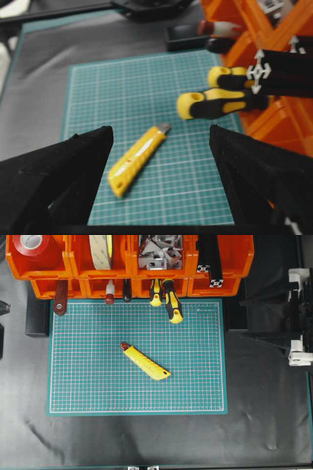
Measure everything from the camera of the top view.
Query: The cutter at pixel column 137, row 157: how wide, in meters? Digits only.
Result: 0.03
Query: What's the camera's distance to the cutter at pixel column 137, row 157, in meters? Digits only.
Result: 0.46
